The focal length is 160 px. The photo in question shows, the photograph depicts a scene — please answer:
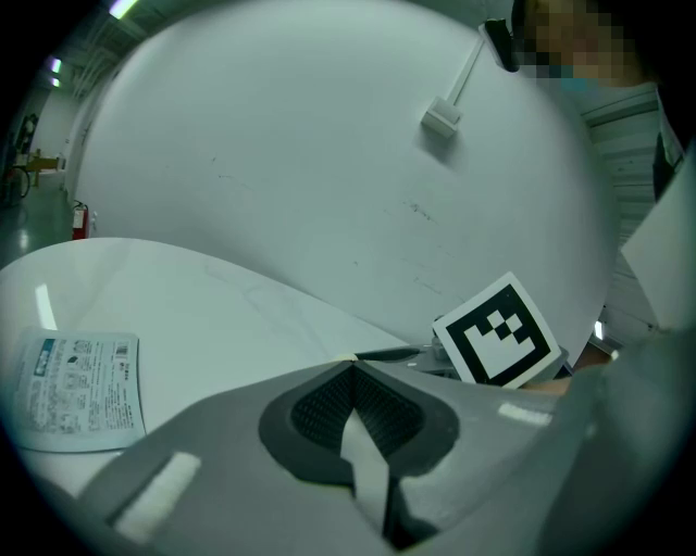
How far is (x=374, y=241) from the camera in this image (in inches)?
14.67

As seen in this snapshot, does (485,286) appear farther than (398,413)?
Yes

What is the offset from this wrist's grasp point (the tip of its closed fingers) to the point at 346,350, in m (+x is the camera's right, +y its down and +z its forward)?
(-0.013, 0.071, 0.167)

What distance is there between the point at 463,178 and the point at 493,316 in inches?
16.98

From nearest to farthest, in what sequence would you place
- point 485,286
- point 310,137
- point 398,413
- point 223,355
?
1. point 398,413
2. point 223,355
3. point 310,137
4. point 485,286

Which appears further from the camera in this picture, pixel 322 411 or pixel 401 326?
pixel 401 326

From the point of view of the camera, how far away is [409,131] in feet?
1.000

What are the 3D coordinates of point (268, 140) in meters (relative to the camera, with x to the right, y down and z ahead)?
(-0.202, -0.348, 0.310)

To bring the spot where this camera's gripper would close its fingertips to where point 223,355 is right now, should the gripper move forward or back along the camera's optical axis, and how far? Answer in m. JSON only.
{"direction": "forward", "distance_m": 0.036}

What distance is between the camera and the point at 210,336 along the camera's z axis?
15.5 cm

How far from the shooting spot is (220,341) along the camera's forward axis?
15.8 cm

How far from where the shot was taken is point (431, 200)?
34.7 cm

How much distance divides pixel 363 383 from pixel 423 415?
4.8 cm

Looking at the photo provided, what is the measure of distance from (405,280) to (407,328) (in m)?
0.137

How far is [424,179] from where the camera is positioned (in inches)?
13.18

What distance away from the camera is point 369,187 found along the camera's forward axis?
1.125 feet

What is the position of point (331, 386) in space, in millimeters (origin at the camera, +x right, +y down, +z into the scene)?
(-10, 57, 79)

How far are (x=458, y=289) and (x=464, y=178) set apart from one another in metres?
0.294

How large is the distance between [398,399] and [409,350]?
0.112 metres

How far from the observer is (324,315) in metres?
0.351

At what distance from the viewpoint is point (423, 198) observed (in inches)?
13.63

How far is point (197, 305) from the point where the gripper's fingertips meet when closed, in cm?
23.1

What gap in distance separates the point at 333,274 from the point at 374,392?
1.066ft

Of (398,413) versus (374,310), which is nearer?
(398,413)

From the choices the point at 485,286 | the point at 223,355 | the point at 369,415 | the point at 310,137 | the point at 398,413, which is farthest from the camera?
the point at 485,286

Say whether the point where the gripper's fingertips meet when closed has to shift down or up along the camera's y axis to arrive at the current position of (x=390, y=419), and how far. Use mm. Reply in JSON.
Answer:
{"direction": "down", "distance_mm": 18}

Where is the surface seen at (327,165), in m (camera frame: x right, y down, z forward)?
(-0.049, -0.263, 0.330)
